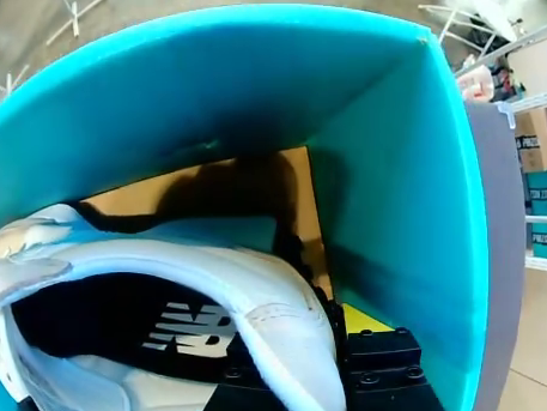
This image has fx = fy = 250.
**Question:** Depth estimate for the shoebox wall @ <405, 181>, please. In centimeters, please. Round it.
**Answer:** About 8 cm

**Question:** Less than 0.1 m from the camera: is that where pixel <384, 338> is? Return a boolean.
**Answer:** True

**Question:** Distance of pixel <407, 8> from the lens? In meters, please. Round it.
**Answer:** About 1.10 m

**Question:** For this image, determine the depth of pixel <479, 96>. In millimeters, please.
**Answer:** About 877 mm

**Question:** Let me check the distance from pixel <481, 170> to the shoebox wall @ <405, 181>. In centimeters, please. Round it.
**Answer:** About 24 cm

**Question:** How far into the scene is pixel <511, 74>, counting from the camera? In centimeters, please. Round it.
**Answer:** About 82 cm

